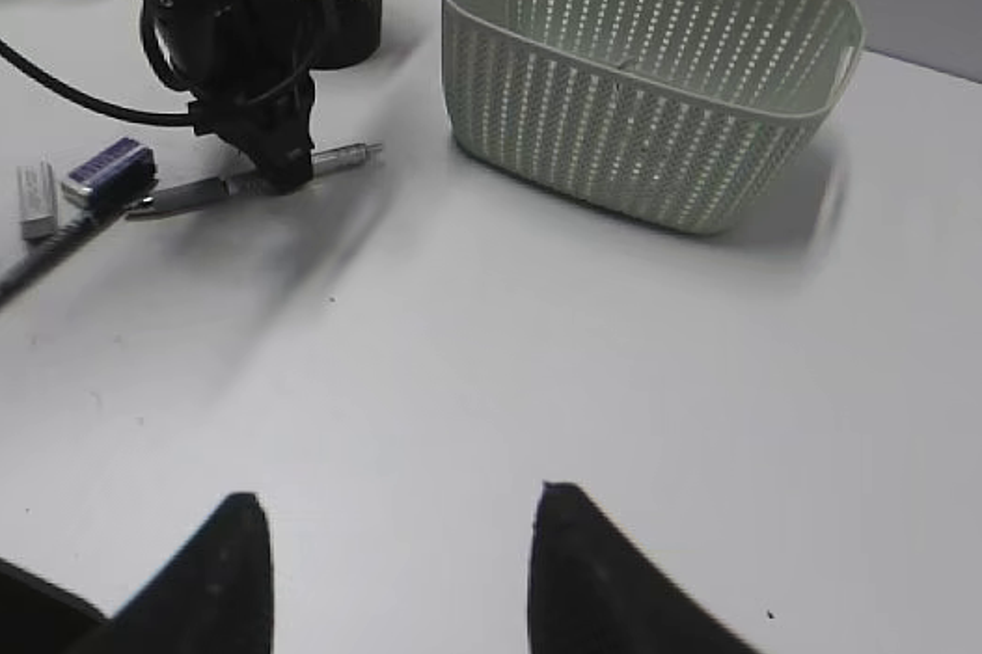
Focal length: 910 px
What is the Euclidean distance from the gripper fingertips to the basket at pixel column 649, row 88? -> 35.6 cm from the fingertips.
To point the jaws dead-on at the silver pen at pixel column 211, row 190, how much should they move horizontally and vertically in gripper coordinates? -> Shift 9.5 cm left and 3.9 cm down.
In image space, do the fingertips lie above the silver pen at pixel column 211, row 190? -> No.
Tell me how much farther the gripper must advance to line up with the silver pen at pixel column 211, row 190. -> I'd say 37.8 cm.
